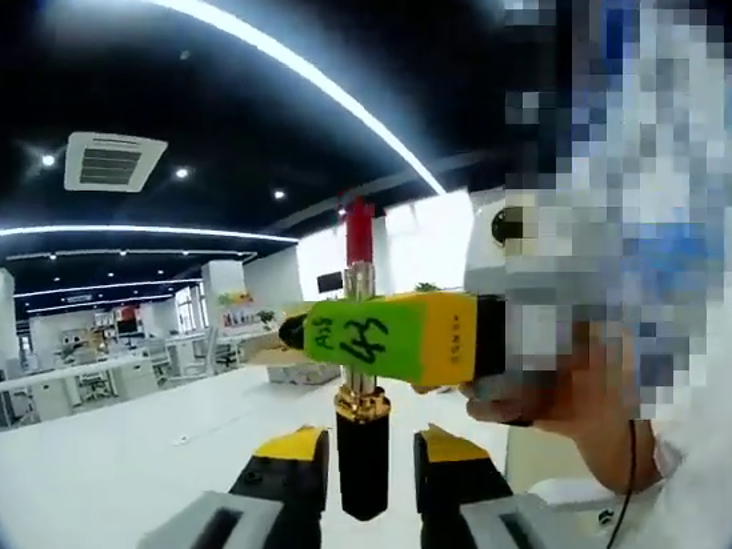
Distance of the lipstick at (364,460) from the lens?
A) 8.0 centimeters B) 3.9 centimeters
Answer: A) 8.0 centimeters
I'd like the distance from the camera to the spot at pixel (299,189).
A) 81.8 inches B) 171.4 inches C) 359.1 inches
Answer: B) 171.4 inches
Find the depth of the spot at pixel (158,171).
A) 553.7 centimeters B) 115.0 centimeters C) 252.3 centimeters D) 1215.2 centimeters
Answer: C) 252.3 centimeters
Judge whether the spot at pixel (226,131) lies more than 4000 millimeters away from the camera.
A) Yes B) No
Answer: B) No
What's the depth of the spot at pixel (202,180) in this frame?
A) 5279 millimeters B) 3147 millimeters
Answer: B) 3147 millimeters
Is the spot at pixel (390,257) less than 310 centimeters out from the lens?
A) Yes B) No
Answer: B) No
